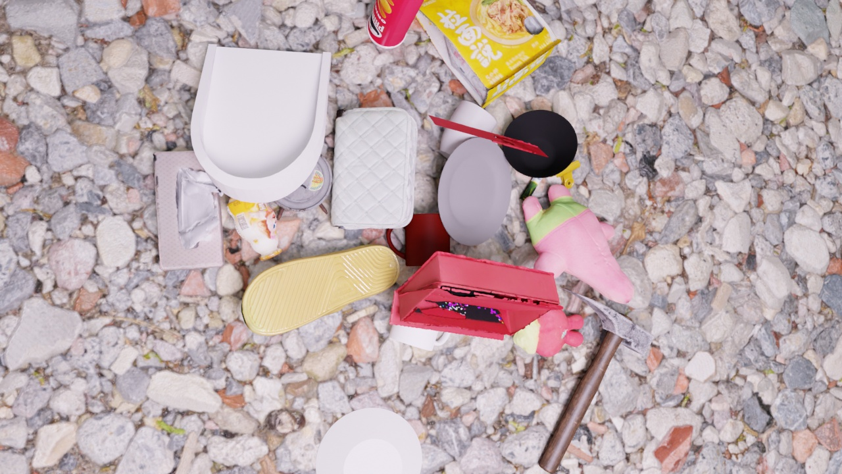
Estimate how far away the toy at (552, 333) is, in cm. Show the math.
Edges: (516, 345), (583, 319)
Real size: about 12.4 cm
Size in the image = sqrt((583 - 516)^2 + (345 - 319)^2) = 72 px
Focal length: about 600 px
Distance from the camera = focal length * real size / size in the image = 600 * 12.4 / 72 = 103.3 cm
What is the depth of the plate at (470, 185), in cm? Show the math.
Edges: (474, 137), (474, 245)
Real size: about 17.8 cm
Size in the image = 245 - 137 = 108 px
Distance from the camera = focal length * real size / size in the image = 600 * 17.8 / 108 = 98.9 cm
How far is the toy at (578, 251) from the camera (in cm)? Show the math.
Edges: (522, 204), (632, 297)
Real size: about 24.2 cm
Size in the image = sqrt((632 - 522)^2 + (297 - 204)^2) = 144 px
Distance from the camera = focal length * real size / size in the image = 600 * 24.2 / 144 = 100.8 cm
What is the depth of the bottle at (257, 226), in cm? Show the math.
Edges: (240, 200), (264, 260)
Real size: about 9.9 cm
Size in the image = sqrt((264 - 240)^2 + (260 - 200)^2) = 65 px
Distance from the camera = focal length * real size / size in the image = 600 * 9.9 / 65 = 91.4 cm
